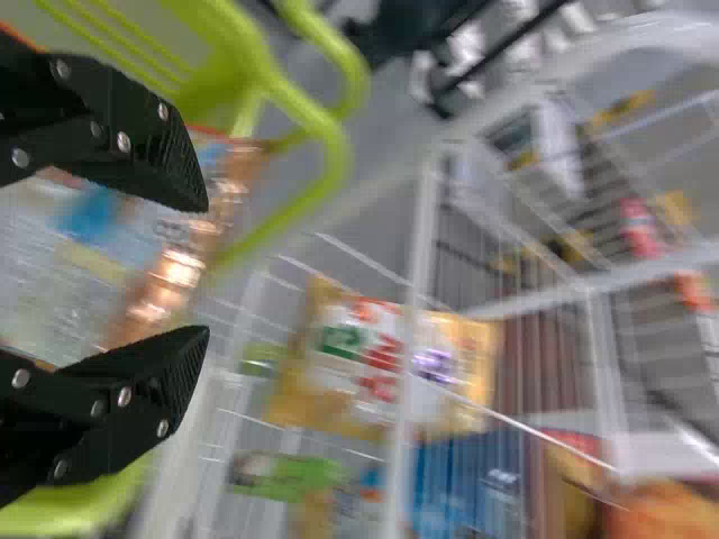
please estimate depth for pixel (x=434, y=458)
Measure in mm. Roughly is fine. about 417 mm
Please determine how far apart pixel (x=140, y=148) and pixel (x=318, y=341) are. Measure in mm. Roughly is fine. about 403 mm
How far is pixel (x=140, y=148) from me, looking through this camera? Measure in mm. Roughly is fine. about 123 mm
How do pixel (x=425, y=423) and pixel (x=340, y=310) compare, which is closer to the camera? pixel (x=425, y=423)
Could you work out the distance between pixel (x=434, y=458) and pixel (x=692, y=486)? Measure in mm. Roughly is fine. about 208 mm
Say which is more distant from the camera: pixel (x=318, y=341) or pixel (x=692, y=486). pixel (x=318, y=341)
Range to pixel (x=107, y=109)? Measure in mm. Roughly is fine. about 109 mm
